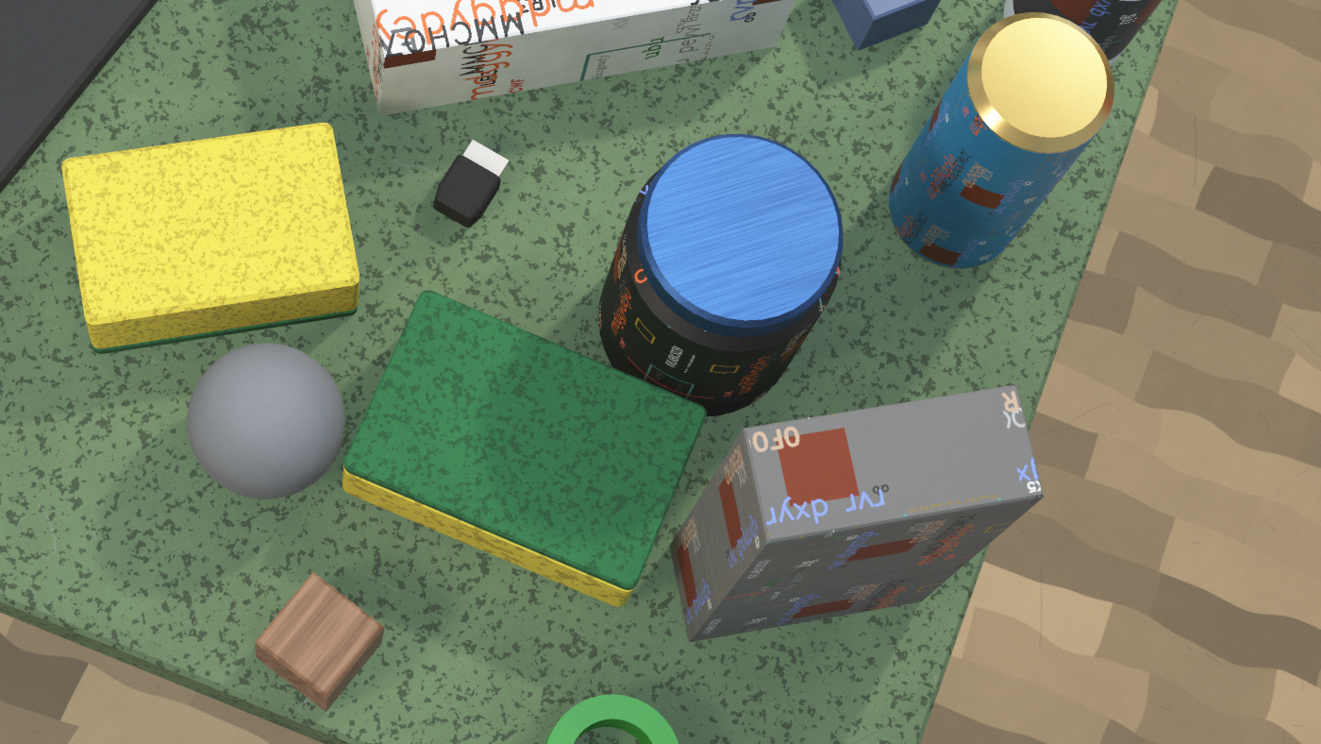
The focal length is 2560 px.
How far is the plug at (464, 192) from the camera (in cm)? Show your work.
Actual span ≈ 3.2 cm
Endpoints: (450, 217), (490, 150)
Span in pixels = √((490 − 450)² + (217 − 150)²) = 78 px
Distance from the camera = focal length × actual span ÷ span in pixels = 2560 × 3.2 ÷ 78 = 105.0 cm
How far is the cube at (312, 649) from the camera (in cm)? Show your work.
Actual span ≈ 3.6 cm
Endpoints: (287, 681), (351, 601)
Span in pixels = √((351 − 287)² + (681 − 601)²) = 102 px
Distance from the camera = focal length × actual span ÷ span in pixels = 2560 × 3.6 ÷ 102 = 90.4 cm
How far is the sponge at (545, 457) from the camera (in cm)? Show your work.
Actual span ≈ 11.4 cm
Endpoints: (377, 386), (667, 510)
Span in pixels = √((667 − 377)² + (510 − 386)²) = 315 px
Distance from the camera = focal length × actual span ÷ span in pixels = 2560 × 11.4 ÷ 315 = 92.6 cm
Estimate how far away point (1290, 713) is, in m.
1.77
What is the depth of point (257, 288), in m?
0.93
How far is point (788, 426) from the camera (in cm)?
80.8
